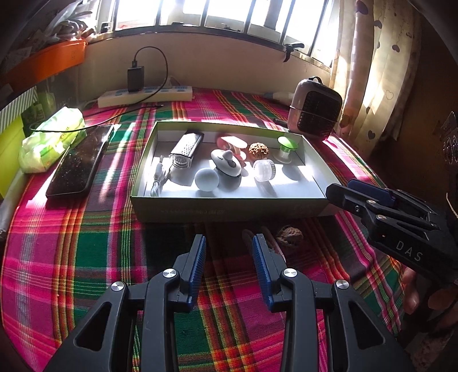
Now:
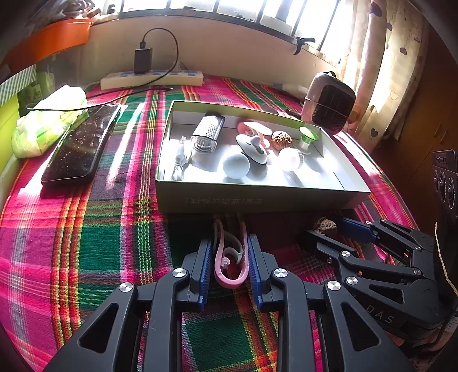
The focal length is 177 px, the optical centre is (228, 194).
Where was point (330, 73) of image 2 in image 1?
[315, 79]
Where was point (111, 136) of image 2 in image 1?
[105, 155]
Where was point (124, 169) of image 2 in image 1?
[113, 185]
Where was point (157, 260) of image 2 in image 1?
[135, 260]
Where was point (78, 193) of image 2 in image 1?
[77, 205]
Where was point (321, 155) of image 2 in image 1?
[303, 163]
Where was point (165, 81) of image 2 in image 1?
[156, 98]
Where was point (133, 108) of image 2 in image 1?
[125, 127]
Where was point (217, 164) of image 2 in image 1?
[192, 178]
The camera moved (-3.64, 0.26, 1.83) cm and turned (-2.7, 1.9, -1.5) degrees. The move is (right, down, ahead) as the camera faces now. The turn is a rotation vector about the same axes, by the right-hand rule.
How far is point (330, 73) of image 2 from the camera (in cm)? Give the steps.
In image 1: (315, 79)
Lens distortion: too large to triangulate
Depth by eye ≈ 29.4 cm
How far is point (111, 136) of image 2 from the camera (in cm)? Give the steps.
In image 1: (105, 155)
Lens distortion: too large to triangulate
Depth by eye ≈ 18.1 cm
